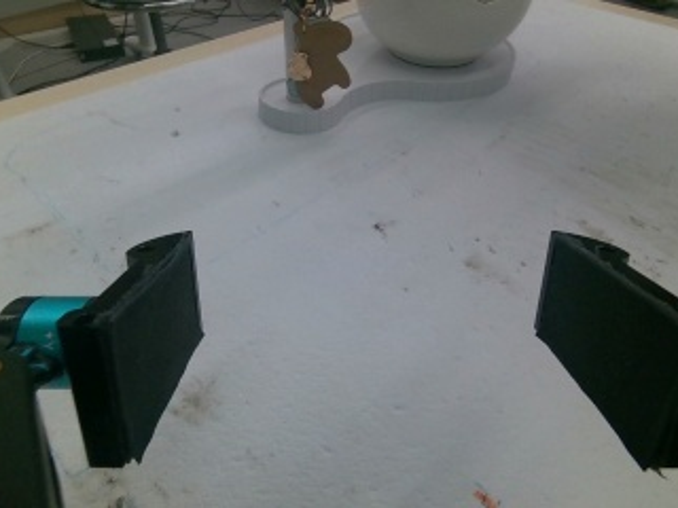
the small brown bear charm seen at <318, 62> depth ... 28.4 centimetres
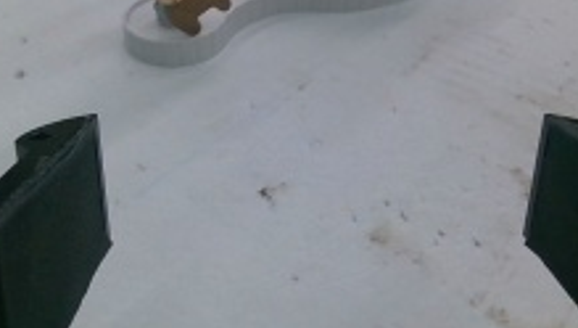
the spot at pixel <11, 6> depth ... 34.9 centimetres
